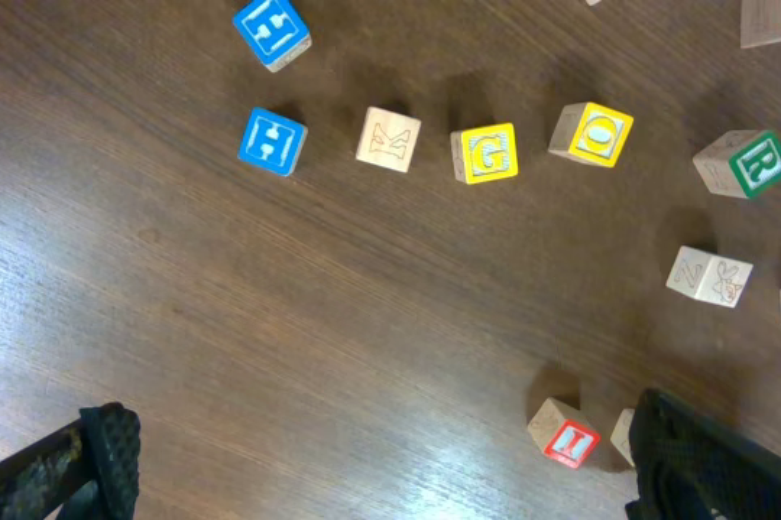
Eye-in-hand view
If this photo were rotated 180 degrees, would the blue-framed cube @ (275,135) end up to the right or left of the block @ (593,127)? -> right
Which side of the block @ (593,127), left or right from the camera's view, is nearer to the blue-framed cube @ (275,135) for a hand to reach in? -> left
